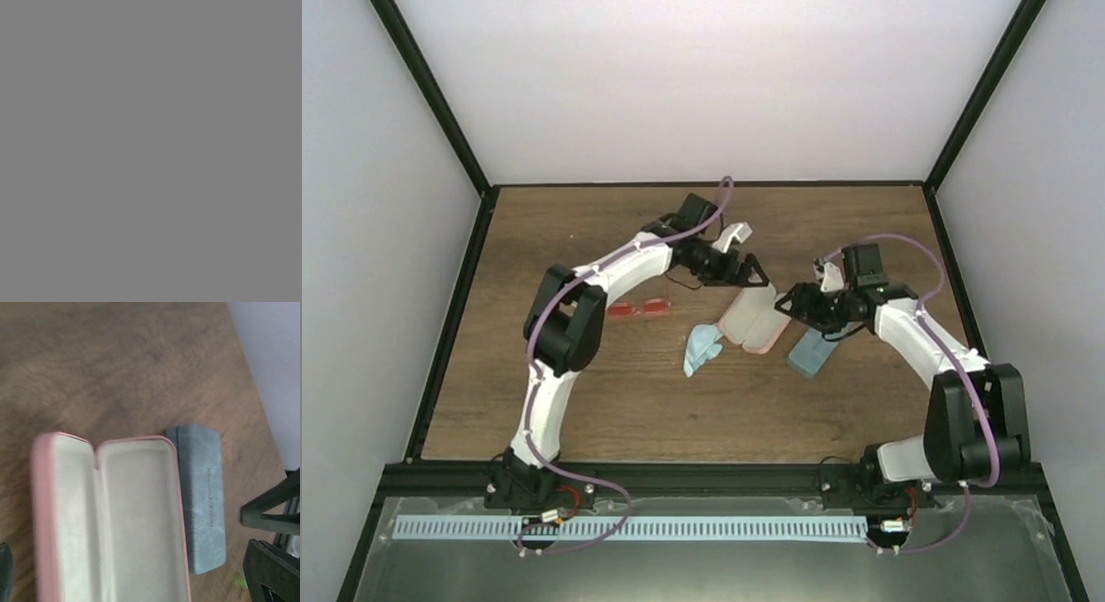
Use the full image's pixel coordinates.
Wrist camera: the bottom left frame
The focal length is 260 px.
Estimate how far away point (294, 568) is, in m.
0.069
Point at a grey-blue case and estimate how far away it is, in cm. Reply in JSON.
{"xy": [201, 493], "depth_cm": 28.1}
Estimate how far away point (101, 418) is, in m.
0.244
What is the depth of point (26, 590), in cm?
18.4
